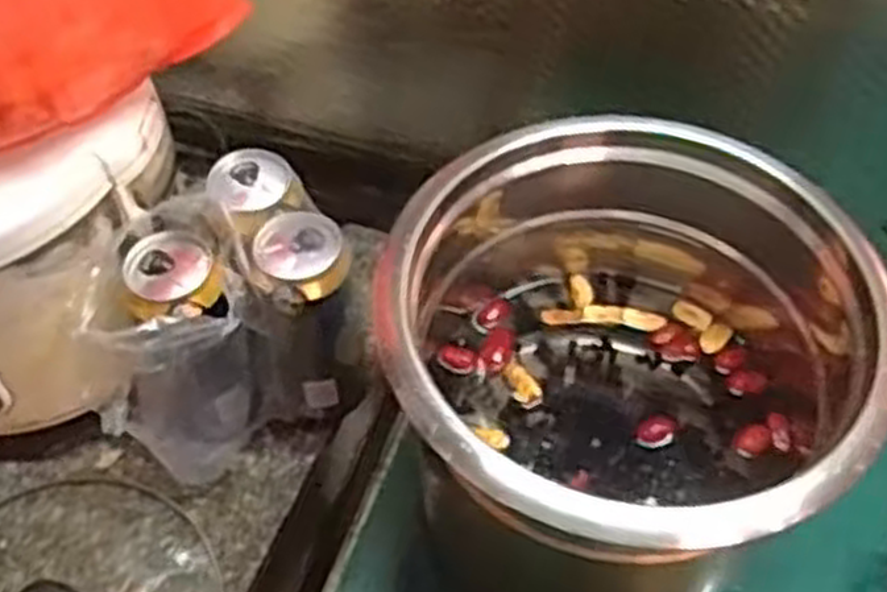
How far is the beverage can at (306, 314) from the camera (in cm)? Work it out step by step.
Edge pixels: (297, 209), (316, 414)
True size ≈ 13.9 cm
Size in the image = √((316 - 297)² + (414 - 209)²) = 206 px
Focal length ≈ 1030 px
Depth = focal length · true size / size in the image = 1030 · 13.9 / 206 = 69.5 cm
